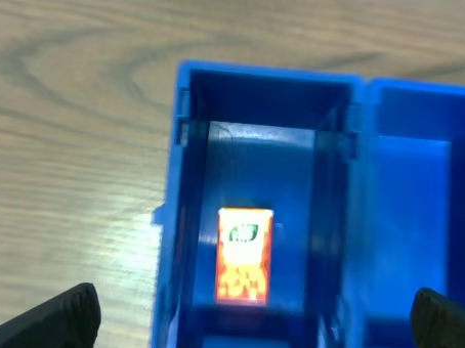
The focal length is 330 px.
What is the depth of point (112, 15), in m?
0.264
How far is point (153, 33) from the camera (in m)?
0.263
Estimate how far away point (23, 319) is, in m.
0.075
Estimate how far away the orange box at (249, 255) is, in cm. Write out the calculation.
Actual size ≈ 3.2 cm
Opposite edges: (217, 254), (269, 257)
Size in the image = √((269 − 217)² + (257 − 254)²) = 52 px
Distance = focal length × actual size ÷ size in the image = 330 × 3.2 ÷ 52 = 20.3 cm
